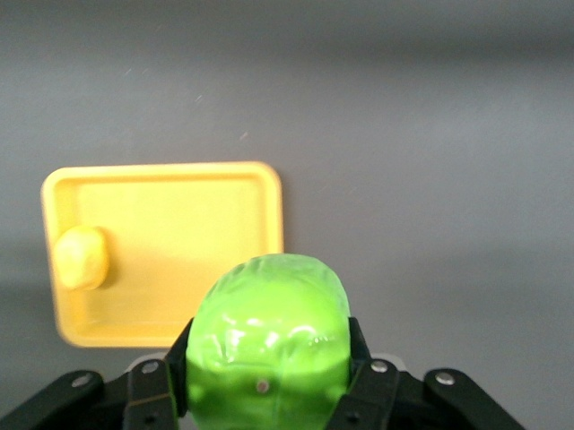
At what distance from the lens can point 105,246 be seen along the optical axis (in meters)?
0.49

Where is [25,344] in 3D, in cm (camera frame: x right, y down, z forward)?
(-41.0, 19.9, 53.4)

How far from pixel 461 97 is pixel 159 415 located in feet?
1.69

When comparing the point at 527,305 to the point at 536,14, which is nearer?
the point at 536,14

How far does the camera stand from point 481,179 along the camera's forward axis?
485mm

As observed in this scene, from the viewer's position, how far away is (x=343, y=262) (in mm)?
505

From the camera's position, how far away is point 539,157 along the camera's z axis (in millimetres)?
479

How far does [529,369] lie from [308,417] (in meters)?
0.56

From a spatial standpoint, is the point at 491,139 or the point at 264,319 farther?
the point at 491,139

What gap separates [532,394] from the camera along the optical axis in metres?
0.53

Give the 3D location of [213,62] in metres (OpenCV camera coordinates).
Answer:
(-0.103, -0.211, 0.472)

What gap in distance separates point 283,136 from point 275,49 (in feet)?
0.38

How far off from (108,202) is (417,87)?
465mm

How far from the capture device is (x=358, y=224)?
497 millimetres

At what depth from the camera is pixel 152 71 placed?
47.5 centimetres

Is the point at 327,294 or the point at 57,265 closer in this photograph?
the point at 327,294

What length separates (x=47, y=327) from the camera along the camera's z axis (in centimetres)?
53.0

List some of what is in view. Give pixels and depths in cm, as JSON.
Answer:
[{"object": "green apple", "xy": [268, 345], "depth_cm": 11.9}]
